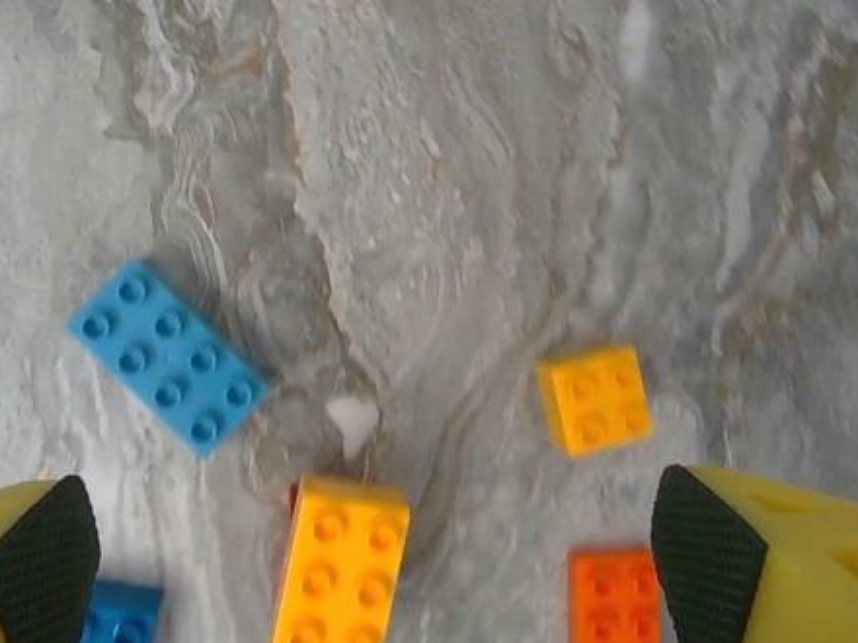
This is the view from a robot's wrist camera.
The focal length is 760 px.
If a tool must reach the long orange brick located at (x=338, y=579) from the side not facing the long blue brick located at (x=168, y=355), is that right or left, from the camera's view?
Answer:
right
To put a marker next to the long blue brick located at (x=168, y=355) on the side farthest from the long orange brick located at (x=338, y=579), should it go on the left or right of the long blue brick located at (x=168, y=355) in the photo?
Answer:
left
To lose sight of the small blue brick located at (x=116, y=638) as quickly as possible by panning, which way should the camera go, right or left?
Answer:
right
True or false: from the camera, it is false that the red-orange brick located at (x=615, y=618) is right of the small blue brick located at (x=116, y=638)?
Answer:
false
